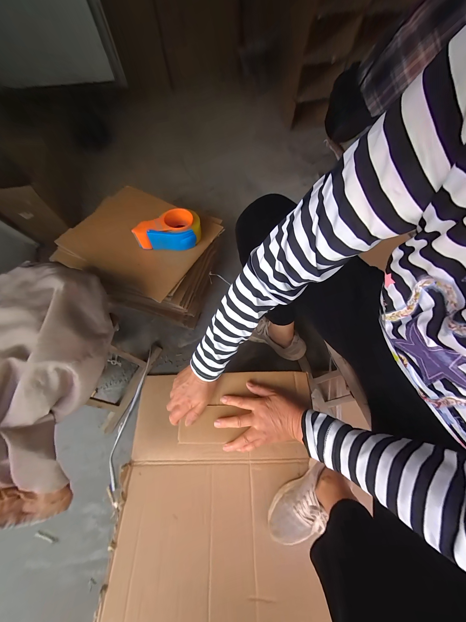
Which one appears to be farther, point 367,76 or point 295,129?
point 295,129

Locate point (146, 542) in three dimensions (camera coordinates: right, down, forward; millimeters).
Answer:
(-204, 545, 478)

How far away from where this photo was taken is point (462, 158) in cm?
12.1

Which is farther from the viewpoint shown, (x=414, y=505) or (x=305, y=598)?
(x=305, y=598)

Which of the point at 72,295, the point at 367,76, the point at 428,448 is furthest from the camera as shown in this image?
the point at 367,76

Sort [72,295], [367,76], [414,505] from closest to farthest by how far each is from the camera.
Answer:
[414,505] → [72,295] → [367,76]

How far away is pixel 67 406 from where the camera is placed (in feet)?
1.160

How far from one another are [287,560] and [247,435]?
1.232 ft

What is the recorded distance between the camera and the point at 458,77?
0.380ft

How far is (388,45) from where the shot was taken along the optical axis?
589 mm

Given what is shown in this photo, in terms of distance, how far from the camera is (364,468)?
0.255 m

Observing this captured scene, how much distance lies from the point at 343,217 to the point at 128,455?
2.420 feet

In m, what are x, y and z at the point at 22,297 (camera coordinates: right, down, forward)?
(-0.386, -0.024, 0.371)

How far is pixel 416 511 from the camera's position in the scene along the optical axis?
208 mm

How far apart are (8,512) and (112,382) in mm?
362

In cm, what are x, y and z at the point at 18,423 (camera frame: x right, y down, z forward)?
(-33.4, 17.4, 31.6)

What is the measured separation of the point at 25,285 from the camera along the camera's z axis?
40.4 cm

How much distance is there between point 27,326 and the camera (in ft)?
1.139

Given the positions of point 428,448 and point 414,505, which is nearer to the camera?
point 414,505

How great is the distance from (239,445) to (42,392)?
1.116 feet

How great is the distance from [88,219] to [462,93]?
76.9 cm

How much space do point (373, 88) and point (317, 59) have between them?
691mm

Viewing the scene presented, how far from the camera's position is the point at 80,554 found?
0.487 meters
